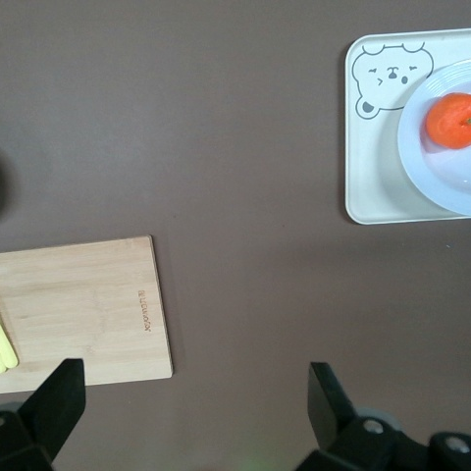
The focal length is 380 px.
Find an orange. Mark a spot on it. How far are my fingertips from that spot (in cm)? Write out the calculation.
Where the fingertips would meet: at (197, 383), depth ≈ 16.4 cm
Orange: at (458, 120), depth ≈ 51.1 cm
Forward = object depth - fingertip depth = 51.1 - 16.4 = 34.7 cm
Right of the fingertips ≈ 33.3 cm
Down from the fingertips ≈ -22.4 cm
Total distance = sqrt(forward^2 + right^2 + down^2) = sqrt(34.7^2 + 33.3^2 + (-22.4)^2) = 53.1 cm
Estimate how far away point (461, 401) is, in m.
0.64
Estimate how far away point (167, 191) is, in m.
0.58
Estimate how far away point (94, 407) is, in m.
0.65
